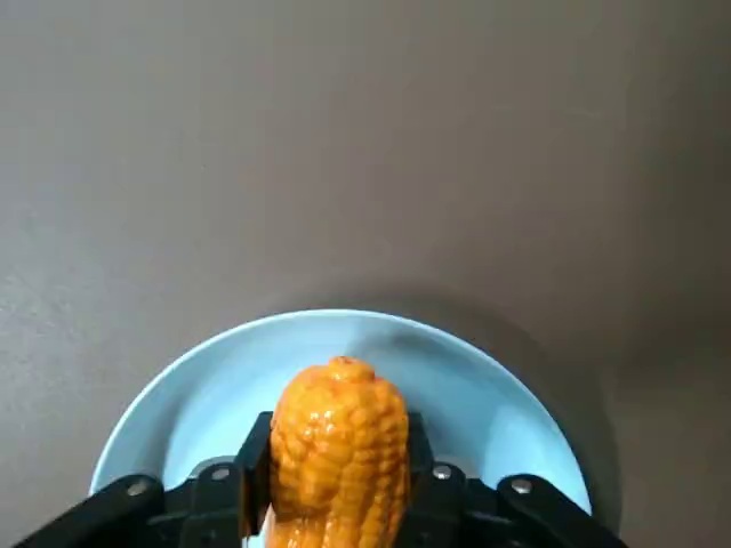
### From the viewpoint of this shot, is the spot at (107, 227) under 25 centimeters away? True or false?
True.

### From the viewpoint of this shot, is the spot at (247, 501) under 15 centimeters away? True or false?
True.

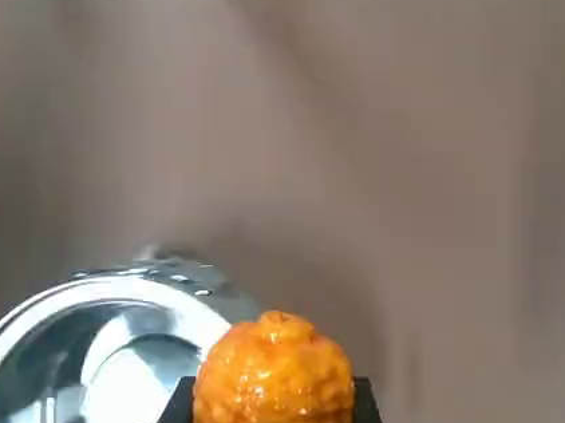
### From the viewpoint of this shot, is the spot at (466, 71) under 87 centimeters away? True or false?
True.

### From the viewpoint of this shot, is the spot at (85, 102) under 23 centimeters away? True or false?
False.

